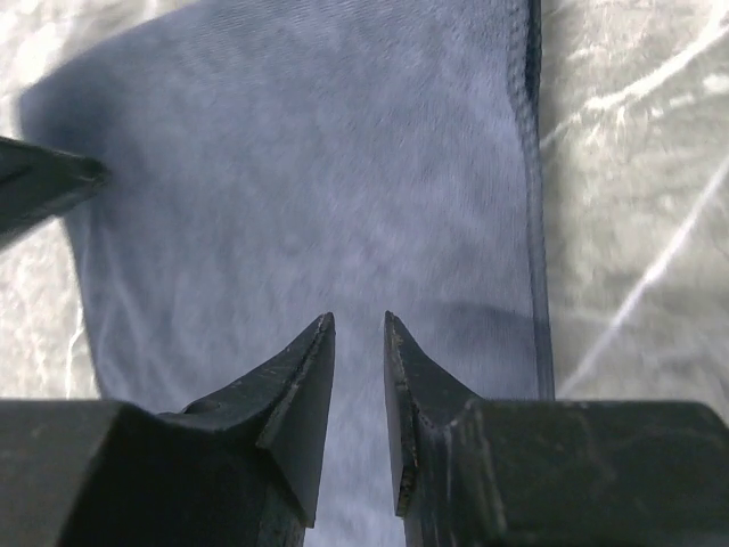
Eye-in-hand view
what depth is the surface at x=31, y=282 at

343 millimetres

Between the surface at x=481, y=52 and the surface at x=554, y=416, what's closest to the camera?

the surface at x=554, y=416

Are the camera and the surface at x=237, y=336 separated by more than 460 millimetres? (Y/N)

N

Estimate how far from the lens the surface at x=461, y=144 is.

160 millimetres

